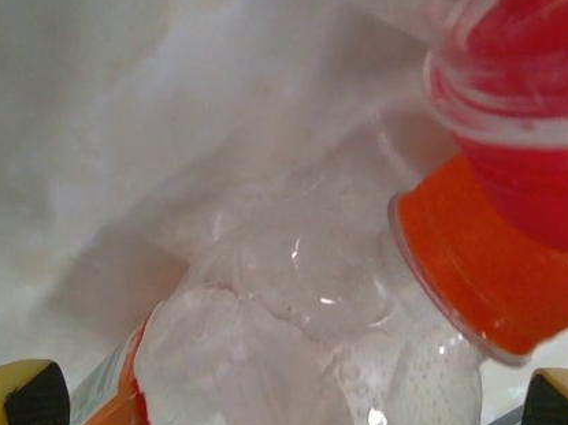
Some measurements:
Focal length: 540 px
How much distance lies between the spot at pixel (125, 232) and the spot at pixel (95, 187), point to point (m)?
0.013 meters
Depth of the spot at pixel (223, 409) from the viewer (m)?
0.091 meters
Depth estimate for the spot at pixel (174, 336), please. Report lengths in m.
0.099 meters
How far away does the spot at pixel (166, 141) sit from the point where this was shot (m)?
0.100 meters
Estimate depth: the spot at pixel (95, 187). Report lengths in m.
0.110 meters
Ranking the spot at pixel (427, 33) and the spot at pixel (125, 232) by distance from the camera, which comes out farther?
the spot at pixel (125, 232)
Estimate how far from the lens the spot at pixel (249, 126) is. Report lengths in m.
0.096 meters
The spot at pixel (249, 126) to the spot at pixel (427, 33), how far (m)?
0.034 meters
